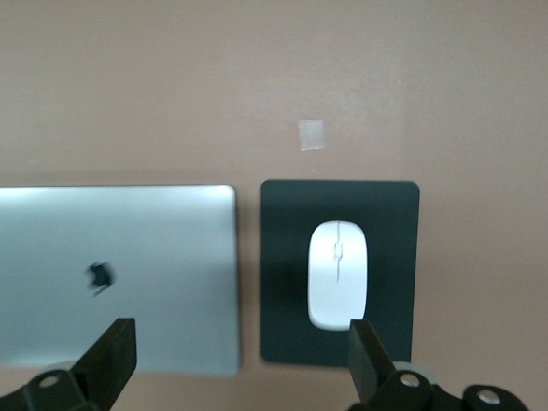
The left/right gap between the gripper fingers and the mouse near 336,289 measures 81 millimeters to the right.
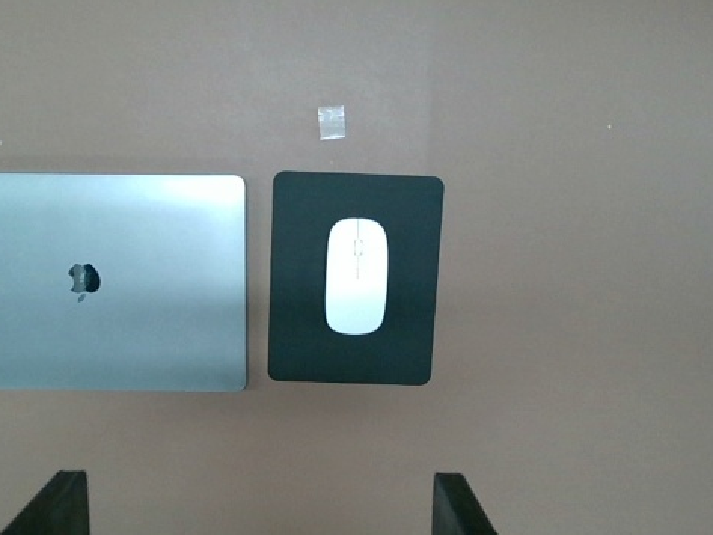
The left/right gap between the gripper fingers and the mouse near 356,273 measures 66 millimeters to the right.
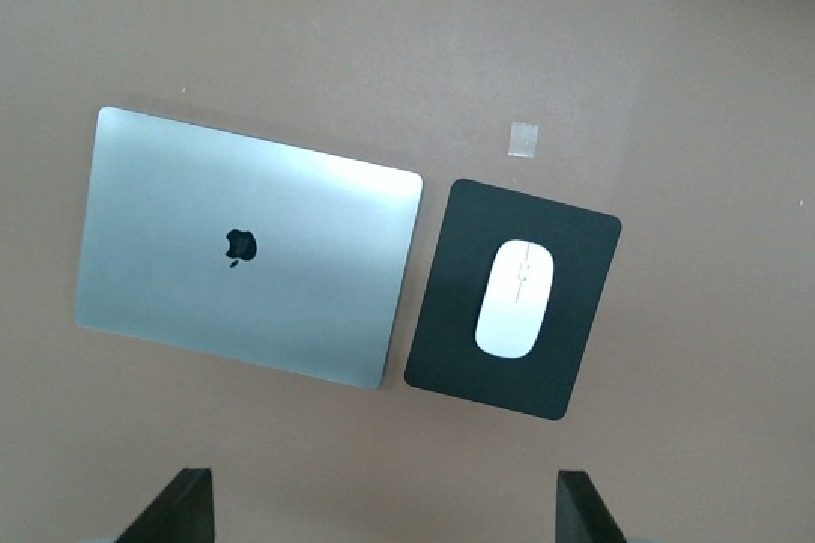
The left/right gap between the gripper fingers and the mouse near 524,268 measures 105 millimeters to the right.
